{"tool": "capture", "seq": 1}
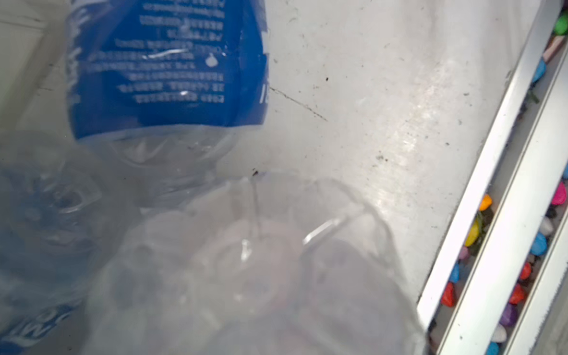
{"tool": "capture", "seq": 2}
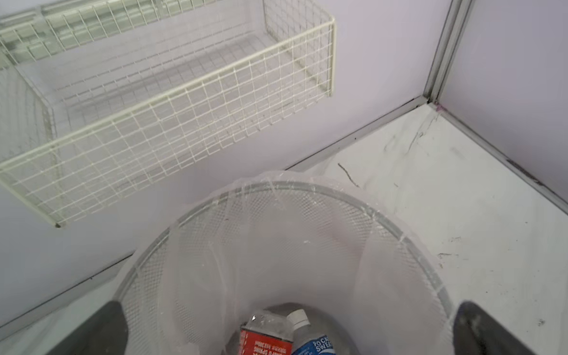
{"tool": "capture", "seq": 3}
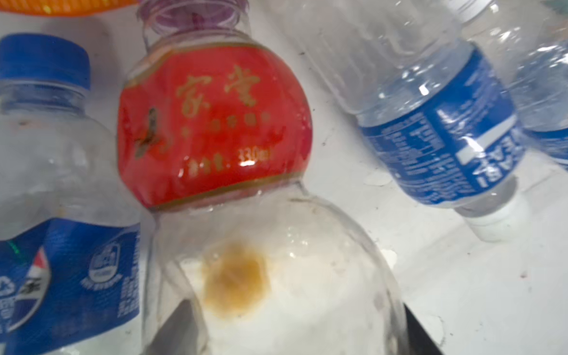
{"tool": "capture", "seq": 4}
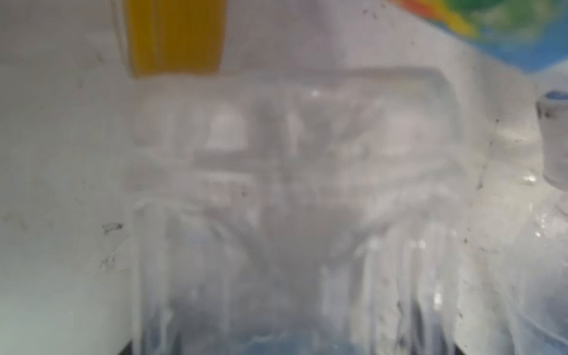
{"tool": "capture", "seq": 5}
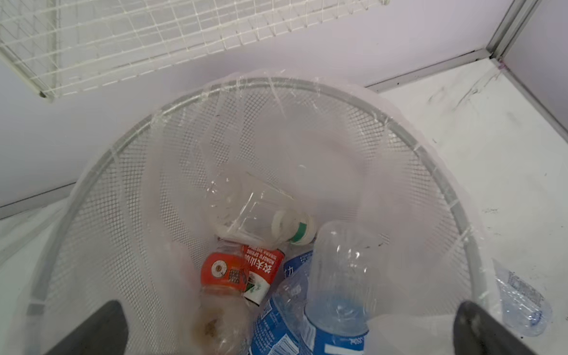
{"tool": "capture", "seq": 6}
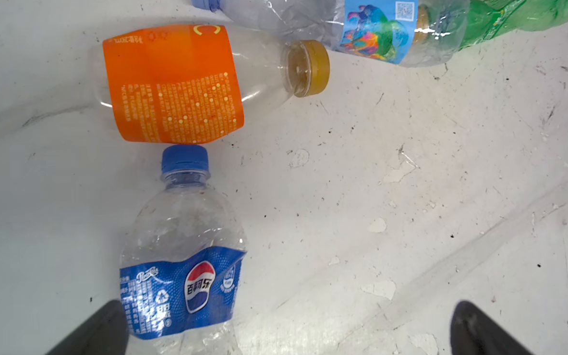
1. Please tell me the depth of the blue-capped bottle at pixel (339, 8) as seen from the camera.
Approximately 20.3cm.
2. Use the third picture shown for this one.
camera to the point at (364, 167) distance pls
Approximately 18.4cm.
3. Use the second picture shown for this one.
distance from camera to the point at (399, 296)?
Approximately 29.1cm.
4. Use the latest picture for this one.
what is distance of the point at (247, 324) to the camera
Approximately 24.6cm.
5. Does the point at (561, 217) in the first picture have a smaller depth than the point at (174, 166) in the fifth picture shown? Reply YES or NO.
YES.
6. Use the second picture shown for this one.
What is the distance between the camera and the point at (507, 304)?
Approximately 50.6cm.
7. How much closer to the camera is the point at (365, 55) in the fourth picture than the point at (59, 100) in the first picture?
4.9cm.
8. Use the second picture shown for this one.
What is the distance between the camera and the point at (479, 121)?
Approximately 72.2cm.
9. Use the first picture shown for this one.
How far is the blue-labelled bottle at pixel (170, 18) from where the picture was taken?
Approximately 8.8cm.
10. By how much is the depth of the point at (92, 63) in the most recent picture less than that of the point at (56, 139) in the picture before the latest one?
24.8cm.
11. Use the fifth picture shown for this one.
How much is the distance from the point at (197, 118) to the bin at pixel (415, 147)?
Approximately 17.1cm.
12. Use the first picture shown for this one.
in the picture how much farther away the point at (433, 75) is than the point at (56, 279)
Approximately 2.9cm.
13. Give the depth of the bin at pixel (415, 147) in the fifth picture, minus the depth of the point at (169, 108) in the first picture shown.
13.5cm.
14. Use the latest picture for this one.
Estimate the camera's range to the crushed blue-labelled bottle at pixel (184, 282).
Approximately 19.4cm.
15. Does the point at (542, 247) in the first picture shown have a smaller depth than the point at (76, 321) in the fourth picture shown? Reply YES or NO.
NO.
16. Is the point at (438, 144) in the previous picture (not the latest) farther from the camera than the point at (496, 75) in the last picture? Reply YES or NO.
YES.
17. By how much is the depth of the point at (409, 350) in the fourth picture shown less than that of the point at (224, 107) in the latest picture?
10.7cm.
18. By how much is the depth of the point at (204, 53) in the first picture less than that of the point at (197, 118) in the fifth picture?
17.3cm.
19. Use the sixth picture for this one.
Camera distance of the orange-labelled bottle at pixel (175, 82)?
Approximately 19.4cm.
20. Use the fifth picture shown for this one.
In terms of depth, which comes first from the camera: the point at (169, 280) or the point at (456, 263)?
The point at (456, 263).
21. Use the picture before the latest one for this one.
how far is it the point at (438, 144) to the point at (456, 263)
Approximately 39.5cm.
